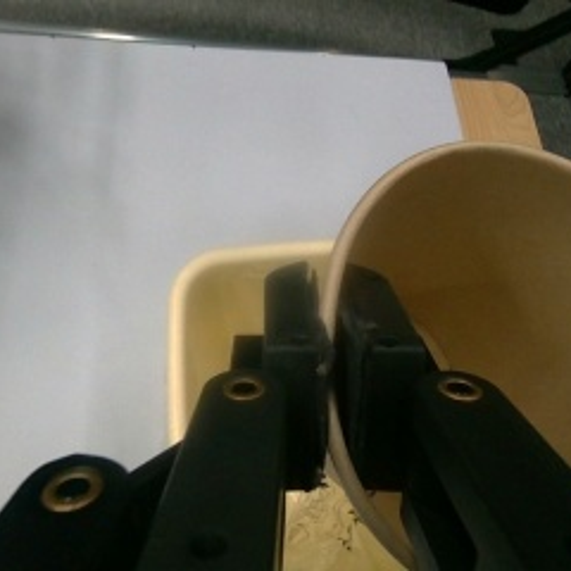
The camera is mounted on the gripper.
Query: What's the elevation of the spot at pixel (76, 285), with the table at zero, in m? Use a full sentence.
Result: Relative to the table, the height of the spot at pixel (76, 285) is 0.000 metres.
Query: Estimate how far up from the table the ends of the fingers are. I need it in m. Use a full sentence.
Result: The fingertips are 0.269 metres off the table.
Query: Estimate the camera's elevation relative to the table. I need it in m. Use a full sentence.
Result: The lens's height over the table is 0.374 metres.
